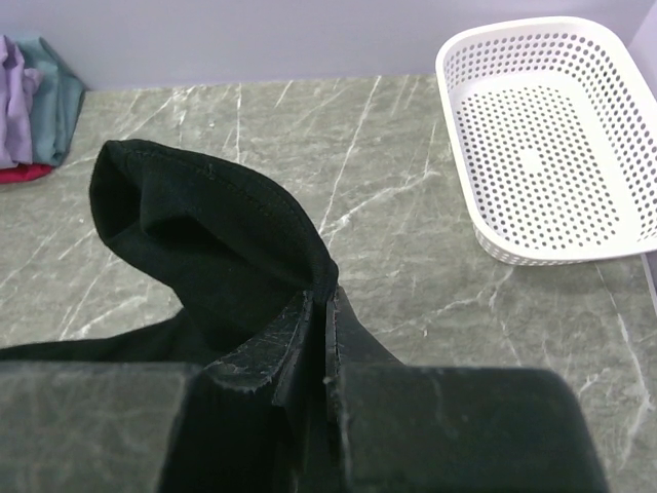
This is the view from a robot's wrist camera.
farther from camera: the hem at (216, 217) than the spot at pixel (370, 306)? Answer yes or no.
No.
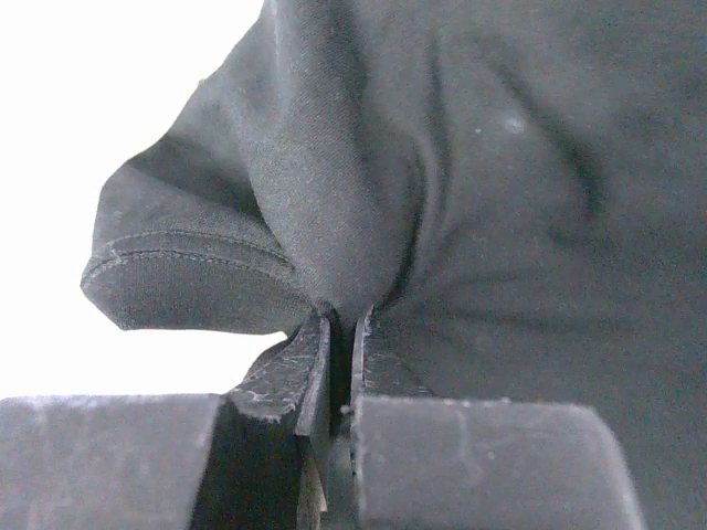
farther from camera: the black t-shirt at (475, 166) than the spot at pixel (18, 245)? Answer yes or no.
No.
